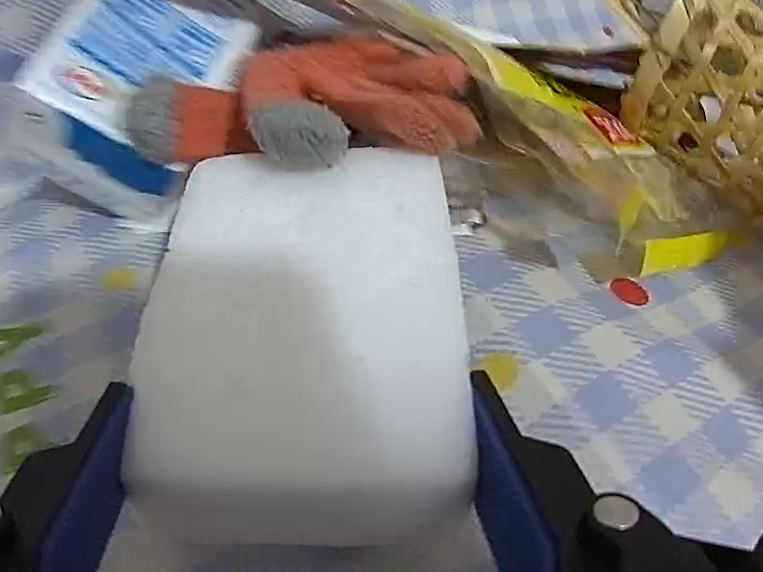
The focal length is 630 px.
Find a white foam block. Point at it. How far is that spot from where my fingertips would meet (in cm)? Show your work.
Where the fingertips would meet: pixel (293, 403), depth ≈ 13.1 cm
White foam block: pixel (299, 354), depth ≈ 11.6 cm
Ahead = object depth - fingertip depth = 11.6 - 13.1 = -1.5 cm
Right of the fingertips ≈ 0.1 cm
Down from the fingertips ≈ -1.4 cm
Distance = √(ahead² + right² + down²) = √((-1.5)² + 0.1² + (-1.4)²) = 2.1 cm
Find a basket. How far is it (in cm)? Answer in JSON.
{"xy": [740, 102], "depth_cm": 19.1}
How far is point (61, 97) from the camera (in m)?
0.191
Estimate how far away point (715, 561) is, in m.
0.065
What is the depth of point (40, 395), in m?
0.183
